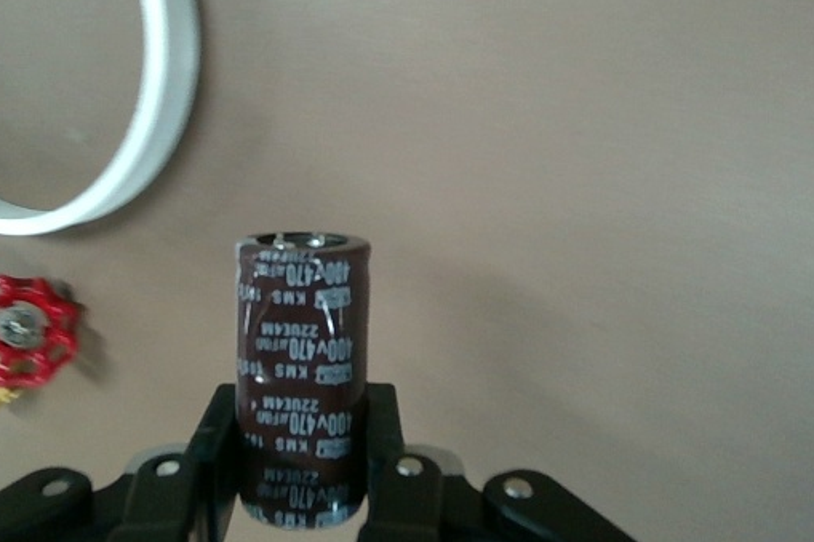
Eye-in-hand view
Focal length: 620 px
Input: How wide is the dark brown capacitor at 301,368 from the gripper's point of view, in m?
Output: around 0.028 m
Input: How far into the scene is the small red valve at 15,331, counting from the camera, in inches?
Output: around 10.3 in
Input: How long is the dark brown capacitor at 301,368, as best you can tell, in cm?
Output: around 6.2 cm
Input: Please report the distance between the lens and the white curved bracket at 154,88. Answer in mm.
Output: around 235 mm
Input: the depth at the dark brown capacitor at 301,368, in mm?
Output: around 127 mm
